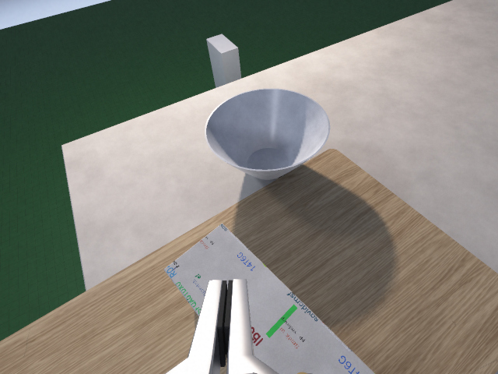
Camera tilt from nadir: 38°
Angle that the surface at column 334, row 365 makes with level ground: 0°
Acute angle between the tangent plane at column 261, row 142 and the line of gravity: 35°
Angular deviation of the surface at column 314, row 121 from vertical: 32°
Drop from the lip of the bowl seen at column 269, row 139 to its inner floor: 8 centimeters
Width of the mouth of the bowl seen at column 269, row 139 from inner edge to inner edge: 18 centimeters
